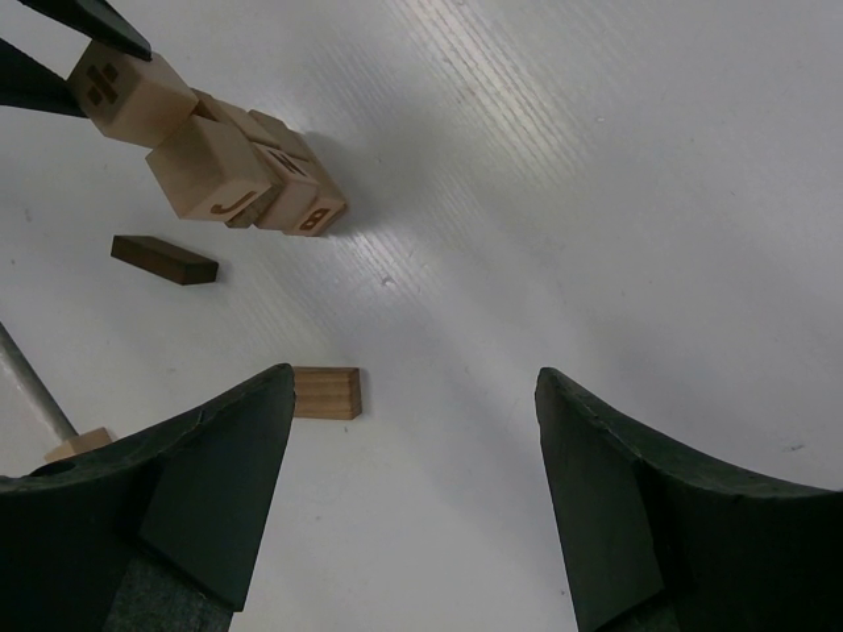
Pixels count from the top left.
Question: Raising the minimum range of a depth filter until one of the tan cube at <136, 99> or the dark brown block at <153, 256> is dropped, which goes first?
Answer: the tan cube

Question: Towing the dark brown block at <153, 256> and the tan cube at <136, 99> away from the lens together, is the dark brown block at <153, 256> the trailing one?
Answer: no

